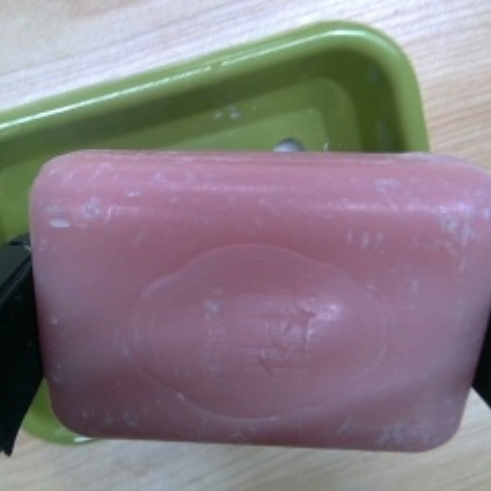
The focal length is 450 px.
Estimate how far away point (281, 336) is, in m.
0.07
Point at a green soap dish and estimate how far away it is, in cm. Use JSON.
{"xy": [311, 88], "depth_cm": 13.0}
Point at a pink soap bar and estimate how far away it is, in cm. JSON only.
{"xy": [266, 283], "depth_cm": 6.7}
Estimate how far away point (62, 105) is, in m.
0.11
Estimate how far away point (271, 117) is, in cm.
13.6
